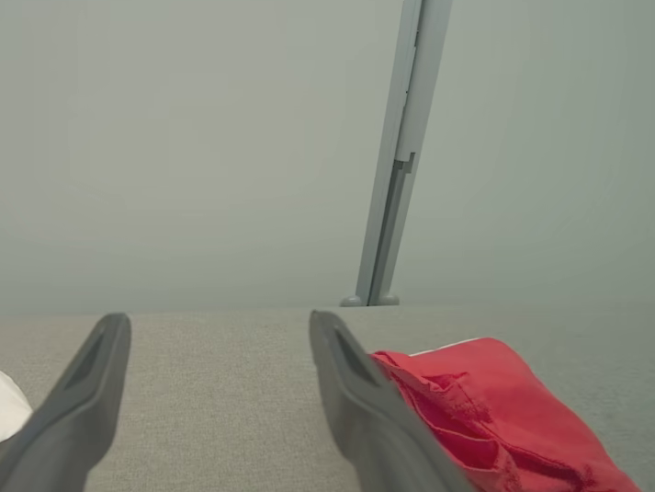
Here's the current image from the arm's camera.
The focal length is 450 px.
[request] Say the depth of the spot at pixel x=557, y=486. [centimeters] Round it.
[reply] around 25 centimeters
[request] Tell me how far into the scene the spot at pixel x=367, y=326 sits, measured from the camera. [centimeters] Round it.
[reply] around 50 centimeters
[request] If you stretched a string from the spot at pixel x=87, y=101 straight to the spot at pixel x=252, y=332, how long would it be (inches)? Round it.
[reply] around 17 inches
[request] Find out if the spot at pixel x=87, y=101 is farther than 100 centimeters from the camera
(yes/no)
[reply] no
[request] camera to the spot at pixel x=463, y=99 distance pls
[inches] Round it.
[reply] around 32 inches
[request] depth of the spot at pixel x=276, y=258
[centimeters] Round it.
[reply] around 80 centimeters
